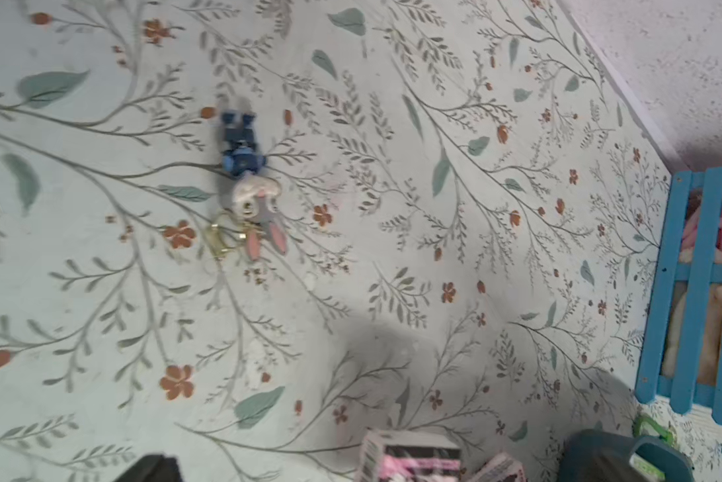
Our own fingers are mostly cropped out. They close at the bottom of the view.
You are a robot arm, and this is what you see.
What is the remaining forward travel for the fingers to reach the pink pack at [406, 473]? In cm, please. ~9.4 centimeters
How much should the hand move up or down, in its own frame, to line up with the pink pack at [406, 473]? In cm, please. 13.0 centimeters down
